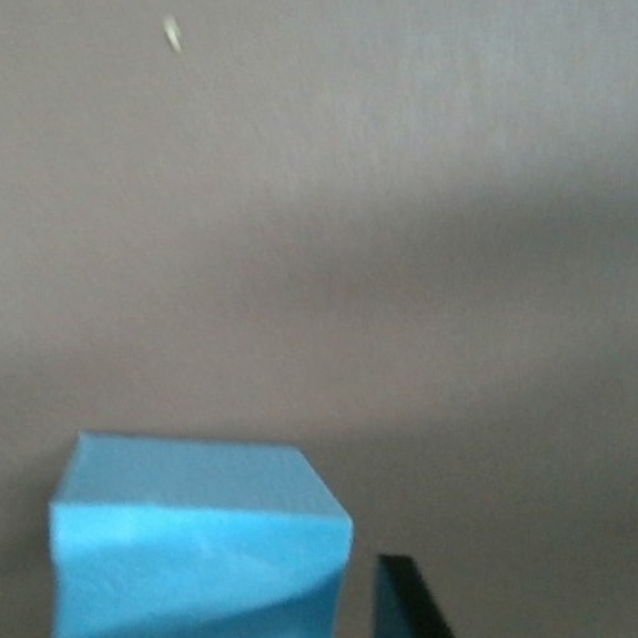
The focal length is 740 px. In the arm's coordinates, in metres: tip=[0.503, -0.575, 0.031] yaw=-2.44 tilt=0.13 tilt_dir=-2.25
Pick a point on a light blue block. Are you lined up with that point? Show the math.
Light blue block: pixel (190, 621)
Going straight down, the gripper lands at: (178, 603)
Error right in the image ≈ 0.002 m
Error up in the image ≈ 0.005 m (measured in the arm's xy plane; from this camera angle, the point appears below the landing spot)
Image right, in the arm's axes = (cos(yaw), sin(yaw)) = (cos(-2.44), sin(-2.44)) = (-0.764, -0.645)
Image up, in the arm's axes = (-sin(yaw), cos(yaw)) = (0.645, -0.764)
Move = error right × image right + error up × image up = 0.002 × (-0.764, -0.645) + 0.005 × (0.645, -0.764) = (0.002, -0.005) m
Goal = tip + move = (0.503, -0.575) + (0.002, -0.005) = (0.505, -0.580) m
Length of the move = √(0.002² + (-0.005)²) = 0.005 m
Lined up (within 0.02 m)? 0.005 < 0.02, so yes
